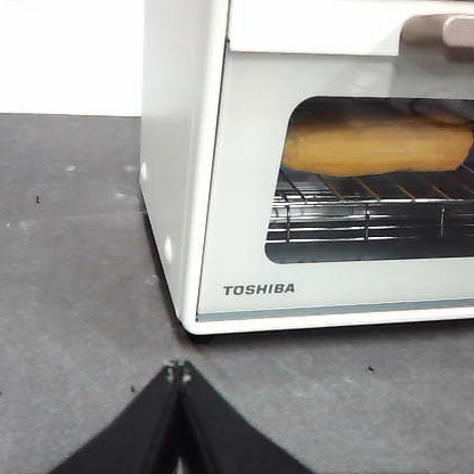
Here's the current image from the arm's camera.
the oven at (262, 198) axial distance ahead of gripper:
14.3 cm
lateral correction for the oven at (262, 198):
right
